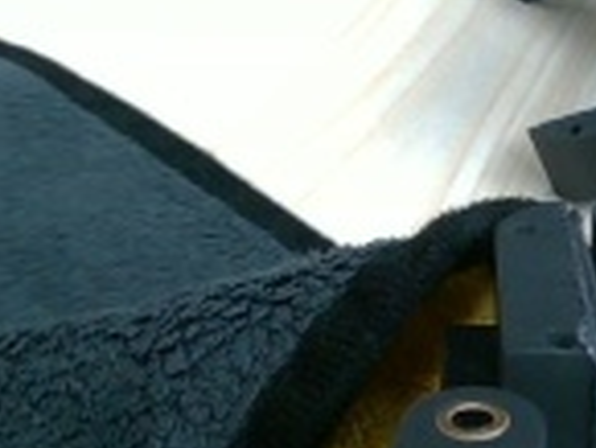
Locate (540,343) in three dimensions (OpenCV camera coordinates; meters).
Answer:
(0.022, 0.011, 0.078)

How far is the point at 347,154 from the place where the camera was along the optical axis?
20.8 cm

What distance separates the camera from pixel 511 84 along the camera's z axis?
0.243 m

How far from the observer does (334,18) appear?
0.240 m

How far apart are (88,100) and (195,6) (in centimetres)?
4.7

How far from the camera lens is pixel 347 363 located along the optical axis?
0.110 meters

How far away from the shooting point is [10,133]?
0.185 m

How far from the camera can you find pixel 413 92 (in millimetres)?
230

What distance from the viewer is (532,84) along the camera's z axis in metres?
0.247

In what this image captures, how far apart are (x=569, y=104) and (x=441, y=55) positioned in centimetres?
3.9

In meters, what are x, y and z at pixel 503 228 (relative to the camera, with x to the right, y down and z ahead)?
(0.025, 0.001, 0.106)

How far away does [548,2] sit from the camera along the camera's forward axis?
27.9 centimetres

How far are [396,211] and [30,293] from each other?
77mm

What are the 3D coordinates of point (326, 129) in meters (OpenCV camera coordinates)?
(0.008, -0.022, 0.211)

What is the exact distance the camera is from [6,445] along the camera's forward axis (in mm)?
115
